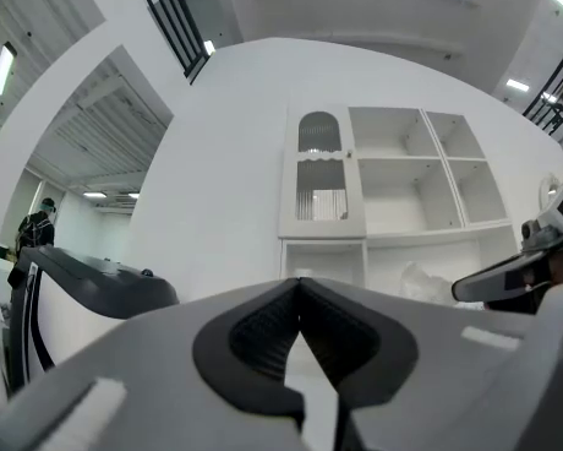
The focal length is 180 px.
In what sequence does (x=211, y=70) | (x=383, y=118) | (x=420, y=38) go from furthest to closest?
1. (x=420, y=38)
2. (x=211, y=70)
3. (x=383, y=118)

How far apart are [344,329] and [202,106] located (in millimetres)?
1803

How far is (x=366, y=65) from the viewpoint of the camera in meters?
1.139

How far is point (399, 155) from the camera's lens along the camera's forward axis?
0.884 metres

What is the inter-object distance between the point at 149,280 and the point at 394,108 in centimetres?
128.3

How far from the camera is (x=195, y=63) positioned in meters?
1.635

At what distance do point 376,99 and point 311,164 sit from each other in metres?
0.894

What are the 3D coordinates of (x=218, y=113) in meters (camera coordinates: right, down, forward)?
(-0.516, -0.856, 1.251)

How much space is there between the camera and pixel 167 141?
129.7 cm

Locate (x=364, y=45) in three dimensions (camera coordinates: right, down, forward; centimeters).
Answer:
(188.9, -414.5, 279.6)

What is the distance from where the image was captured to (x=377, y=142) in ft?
3.024

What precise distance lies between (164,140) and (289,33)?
13.291 feet

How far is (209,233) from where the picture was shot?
970 mm

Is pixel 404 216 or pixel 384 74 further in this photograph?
pixel 384 74

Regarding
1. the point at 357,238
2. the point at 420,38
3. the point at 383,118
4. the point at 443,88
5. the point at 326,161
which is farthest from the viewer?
the point at 420,38

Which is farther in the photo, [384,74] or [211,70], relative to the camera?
[211,70]

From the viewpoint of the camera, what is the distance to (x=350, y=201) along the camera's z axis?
61.1cm

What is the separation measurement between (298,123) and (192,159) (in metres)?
0.790

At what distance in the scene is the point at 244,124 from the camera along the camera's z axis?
45.13 inches

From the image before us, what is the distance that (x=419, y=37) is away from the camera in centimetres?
217.9

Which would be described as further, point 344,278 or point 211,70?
point 211,70

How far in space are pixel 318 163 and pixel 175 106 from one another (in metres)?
1.599

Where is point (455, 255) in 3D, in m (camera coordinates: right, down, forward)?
(0.840, 0.188, 0.694)
